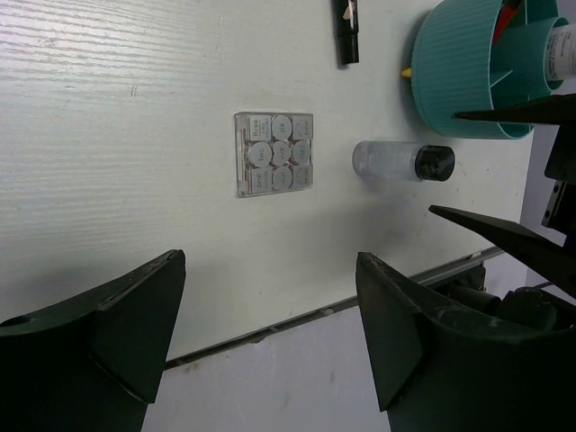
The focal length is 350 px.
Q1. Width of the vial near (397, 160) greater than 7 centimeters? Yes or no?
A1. no

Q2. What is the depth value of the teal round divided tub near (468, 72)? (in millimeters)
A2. roughly 311 millimeters

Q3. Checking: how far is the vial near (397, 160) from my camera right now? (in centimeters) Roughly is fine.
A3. roughly 31 centimeters

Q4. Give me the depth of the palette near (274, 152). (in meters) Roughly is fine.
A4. roughly 0.29 meters

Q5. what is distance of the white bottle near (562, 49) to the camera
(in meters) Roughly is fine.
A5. roughly 0.29 meters

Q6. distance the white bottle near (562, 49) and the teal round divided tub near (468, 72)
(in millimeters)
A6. roughly 72 millimeters

